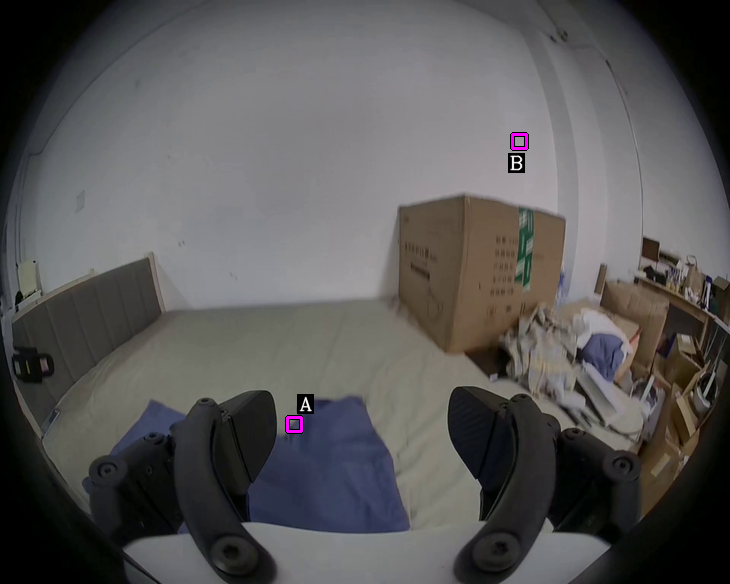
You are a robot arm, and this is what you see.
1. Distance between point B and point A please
Around 188.8 centimeters
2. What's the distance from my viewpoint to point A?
Around 38.3 centimeters
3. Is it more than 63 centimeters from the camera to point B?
Yes
